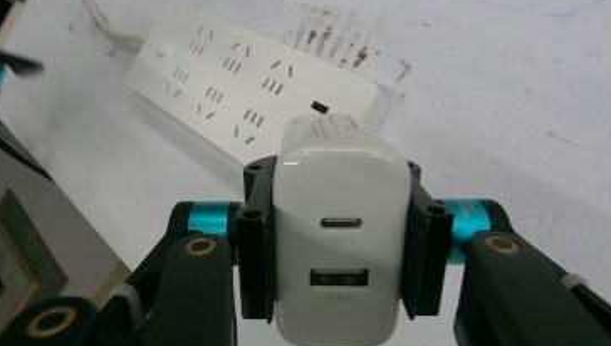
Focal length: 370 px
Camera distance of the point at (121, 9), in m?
The point at (121, 9) sits about 0.381 m away.
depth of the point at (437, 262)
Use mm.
I'd say 83 mm.
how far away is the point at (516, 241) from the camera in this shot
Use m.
Close to 0.075 m.
